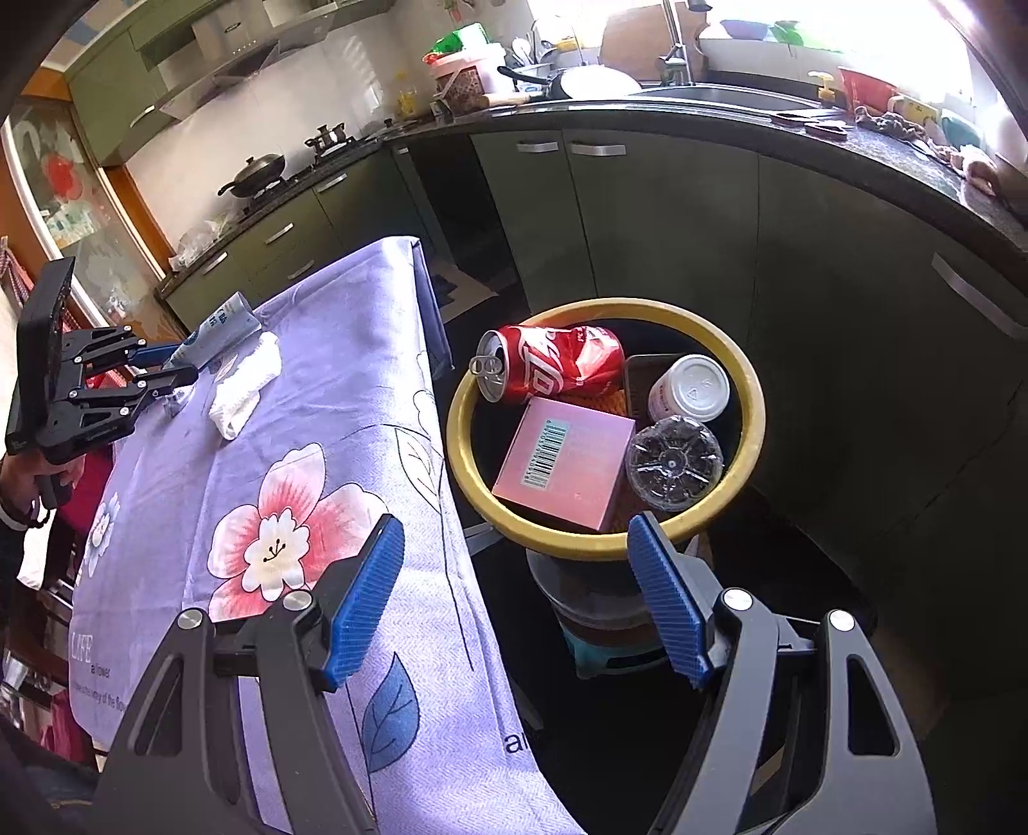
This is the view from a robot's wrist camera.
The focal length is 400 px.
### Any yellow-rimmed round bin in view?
yes

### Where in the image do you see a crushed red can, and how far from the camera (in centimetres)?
553,370, 28.0 cm

